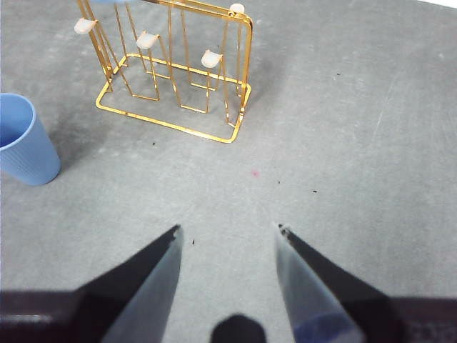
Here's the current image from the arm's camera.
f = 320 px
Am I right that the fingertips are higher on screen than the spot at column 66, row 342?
Yes.
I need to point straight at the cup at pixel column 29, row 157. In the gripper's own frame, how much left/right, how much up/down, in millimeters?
It's 238 mm left and 50 mm down in the gripper's frame.
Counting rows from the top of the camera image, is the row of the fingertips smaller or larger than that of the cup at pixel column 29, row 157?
The row number is larger for the fingertips.
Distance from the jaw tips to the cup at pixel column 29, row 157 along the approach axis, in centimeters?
Something like 24.2 cm.
